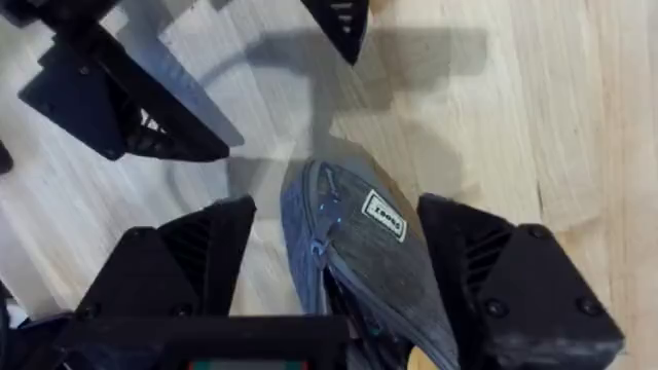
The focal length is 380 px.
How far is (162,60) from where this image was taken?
26.3 cm

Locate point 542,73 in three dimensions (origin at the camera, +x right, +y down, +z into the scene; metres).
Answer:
(0.151, -0.077, 0.271)

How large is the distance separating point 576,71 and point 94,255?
40.3cm

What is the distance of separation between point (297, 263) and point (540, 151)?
204 mm

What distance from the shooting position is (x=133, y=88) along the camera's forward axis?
19.2cm

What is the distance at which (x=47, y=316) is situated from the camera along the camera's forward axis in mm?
331

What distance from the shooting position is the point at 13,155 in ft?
0.93

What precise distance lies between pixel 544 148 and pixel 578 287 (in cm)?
19.8

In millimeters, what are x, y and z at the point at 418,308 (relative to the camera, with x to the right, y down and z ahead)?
(53, 80, 234)

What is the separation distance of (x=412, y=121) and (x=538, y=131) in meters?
0.10

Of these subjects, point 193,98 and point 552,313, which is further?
point 193,98

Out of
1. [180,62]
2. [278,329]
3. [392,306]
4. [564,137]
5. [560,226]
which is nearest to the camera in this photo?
[278,329]

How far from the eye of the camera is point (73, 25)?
173 mm

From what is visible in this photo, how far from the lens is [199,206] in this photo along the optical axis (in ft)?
0.98

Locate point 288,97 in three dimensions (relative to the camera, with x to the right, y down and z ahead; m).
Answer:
(-0.033, -0.060, 0.273)

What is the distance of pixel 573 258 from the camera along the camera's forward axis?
0.32 metres

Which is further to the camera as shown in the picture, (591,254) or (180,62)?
(591,254)

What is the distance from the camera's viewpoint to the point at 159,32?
10.13 inches

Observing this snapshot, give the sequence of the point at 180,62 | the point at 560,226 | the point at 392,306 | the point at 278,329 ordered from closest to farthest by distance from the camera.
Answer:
the point at 278,329, the point at 392,306, the point at 180,62, the point at 560,226

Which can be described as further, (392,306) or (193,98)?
(193,98)

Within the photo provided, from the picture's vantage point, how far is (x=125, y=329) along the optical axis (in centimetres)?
10.3

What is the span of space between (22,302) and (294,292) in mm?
237

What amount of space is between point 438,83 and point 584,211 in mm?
165
